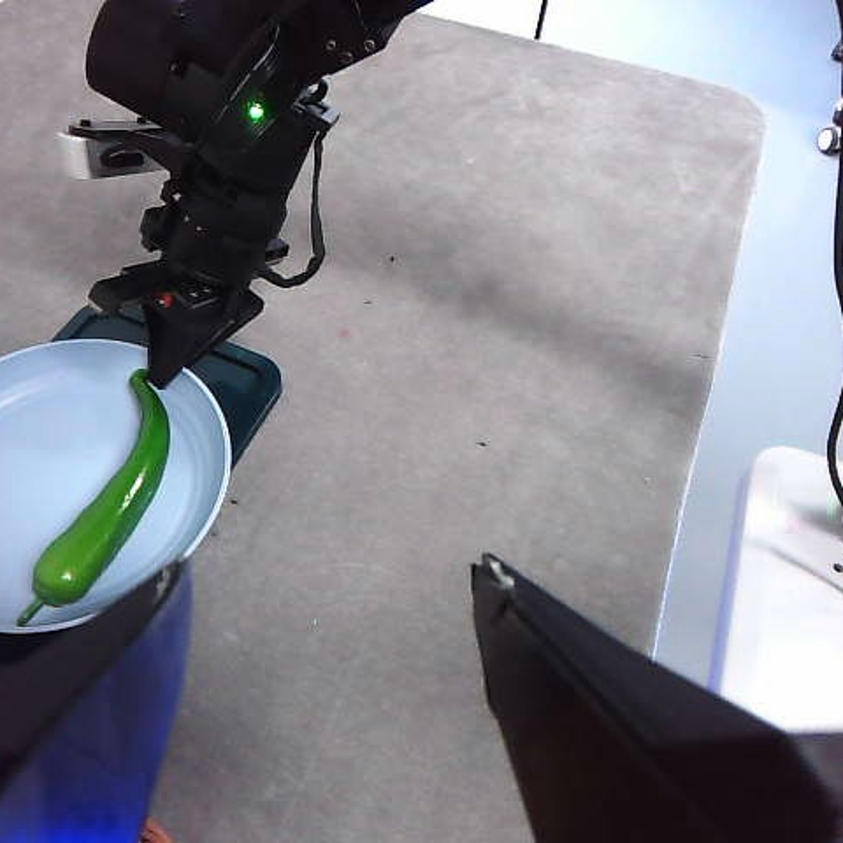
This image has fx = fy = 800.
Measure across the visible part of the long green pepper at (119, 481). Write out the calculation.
Actual size ≈ 14.5 cm
Edge pixels: (57, 604), (161, 401)
Size in pixels = sqrt((161 - 57)^2 + (604 - 401)^2) = 228 px
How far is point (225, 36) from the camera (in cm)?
35.0
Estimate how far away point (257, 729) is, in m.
0.411
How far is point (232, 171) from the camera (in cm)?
38.9
